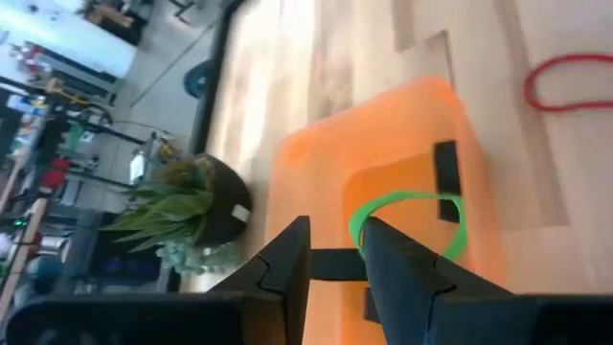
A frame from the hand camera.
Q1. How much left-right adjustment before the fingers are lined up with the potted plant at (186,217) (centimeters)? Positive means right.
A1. -11.7

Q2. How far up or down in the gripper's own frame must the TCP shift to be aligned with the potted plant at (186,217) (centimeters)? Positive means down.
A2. +7.0

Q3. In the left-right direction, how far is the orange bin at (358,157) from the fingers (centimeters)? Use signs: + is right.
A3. +2.7

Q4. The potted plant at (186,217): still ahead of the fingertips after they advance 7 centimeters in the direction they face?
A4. yes

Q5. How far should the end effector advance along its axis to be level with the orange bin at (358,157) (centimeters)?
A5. 12.8

